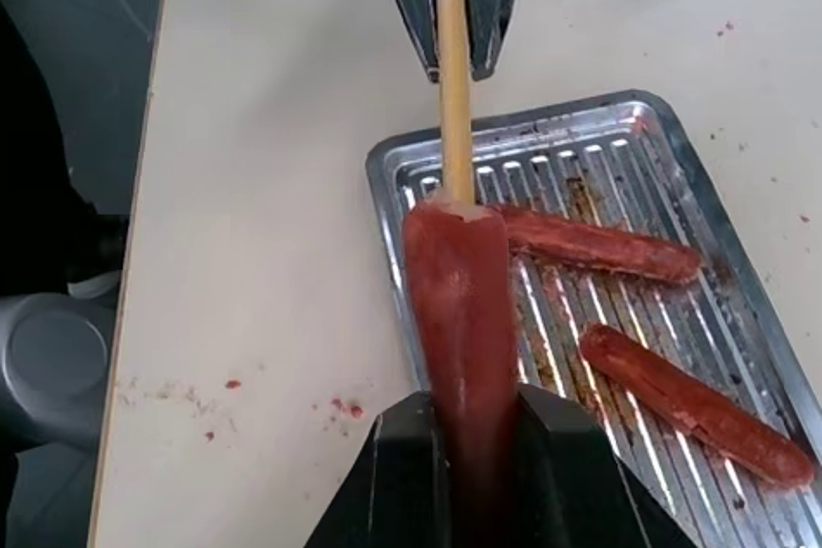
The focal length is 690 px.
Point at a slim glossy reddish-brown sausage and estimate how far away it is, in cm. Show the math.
Position in the image: (691, 405)
Edges: (582, 338), (810, 480)
Size in the image = sqrt((810 - 582)^2 + (480 - 338)^2) = 269 px
Actual size ≈ 8.9 cm
Depth = focal length * actual size / size in the image = 690 * 8.9 / 269 = 22.8 cm
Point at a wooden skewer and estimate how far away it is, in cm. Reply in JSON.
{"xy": [454, 109], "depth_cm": 11.7}
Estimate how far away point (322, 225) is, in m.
0.290
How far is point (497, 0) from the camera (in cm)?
13.4
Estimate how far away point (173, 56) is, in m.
0.337
